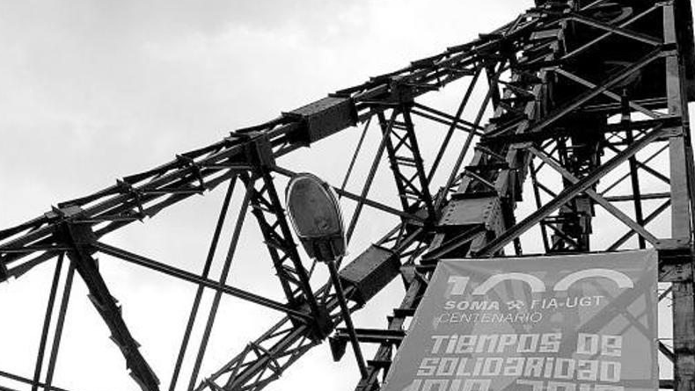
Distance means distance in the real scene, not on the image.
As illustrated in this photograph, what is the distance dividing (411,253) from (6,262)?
20.1 ft

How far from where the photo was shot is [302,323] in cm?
1109

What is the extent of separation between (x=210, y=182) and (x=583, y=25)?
8.29 m

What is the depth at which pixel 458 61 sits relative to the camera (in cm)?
1399

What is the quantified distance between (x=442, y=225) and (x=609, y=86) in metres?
3.06

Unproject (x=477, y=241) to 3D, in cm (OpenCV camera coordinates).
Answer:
(129, 46, 929)

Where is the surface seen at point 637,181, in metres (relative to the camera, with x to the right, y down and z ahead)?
(3.65, -0.18, 11.76)

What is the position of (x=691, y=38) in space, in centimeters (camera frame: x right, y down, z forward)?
(615, -281, 1668)

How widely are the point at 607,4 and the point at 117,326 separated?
1007 centimetres

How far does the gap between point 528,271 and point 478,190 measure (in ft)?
9.78

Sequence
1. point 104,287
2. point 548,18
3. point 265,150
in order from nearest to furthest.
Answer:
point 104,287, point 265,150, point 548,18

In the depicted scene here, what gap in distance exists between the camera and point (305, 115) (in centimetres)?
1079

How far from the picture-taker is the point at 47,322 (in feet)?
27.1

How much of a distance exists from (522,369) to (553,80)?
8622mm

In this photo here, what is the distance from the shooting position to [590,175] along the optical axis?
908 cm

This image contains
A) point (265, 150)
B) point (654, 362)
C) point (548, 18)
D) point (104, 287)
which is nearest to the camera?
point (654, 362)

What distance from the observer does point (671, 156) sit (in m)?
9.43

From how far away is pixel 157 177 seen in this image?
9.32 m

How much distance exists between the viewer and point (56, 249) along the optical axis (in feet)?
26.9

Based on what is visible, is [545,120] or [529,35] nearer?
[545,120]

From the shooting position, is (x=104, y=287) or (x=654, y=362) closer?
(x=654, y=362)

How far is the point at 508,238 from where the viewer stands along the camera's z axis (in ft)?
29.1

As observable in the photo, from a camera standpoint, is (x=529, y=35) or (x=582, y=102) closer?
(x=582, y=102)
